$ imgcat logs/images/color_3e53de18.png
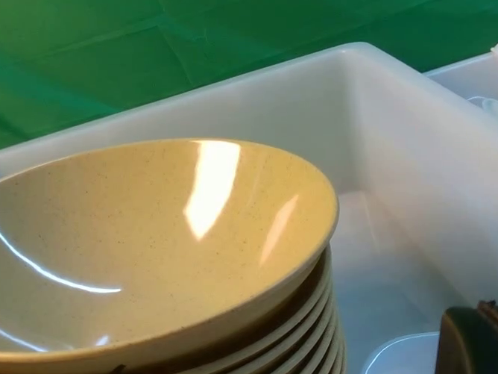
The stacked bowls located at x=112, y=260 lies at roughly 42.6 cm from the camera.
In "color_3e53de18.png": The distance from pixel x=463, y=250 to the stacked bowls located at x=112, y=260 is 25.0 cm.
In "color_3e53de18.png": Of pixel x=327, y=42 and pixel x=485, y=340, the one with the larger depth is pixel x=327, y=42.
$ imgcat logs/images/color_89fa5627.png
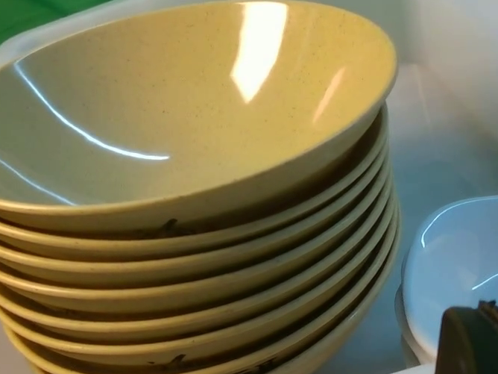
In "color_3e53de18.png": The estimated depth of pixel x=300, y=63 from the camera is 65.9 cm.
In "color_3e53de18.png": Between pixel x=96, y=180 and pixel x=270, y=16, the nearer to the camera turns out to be pixel x=96, y=180.
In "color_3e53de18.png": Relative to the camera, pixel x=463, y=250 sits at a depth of 49.0 cm.
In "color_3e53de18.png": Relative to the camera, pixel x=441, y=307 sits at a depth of 52.2 cm.
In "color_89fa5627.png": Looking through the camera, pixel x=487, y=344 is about 10.1 cm away.
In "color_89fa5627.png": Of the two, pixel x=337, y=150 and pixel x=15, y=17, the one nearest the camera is pixel x=337, y=150.
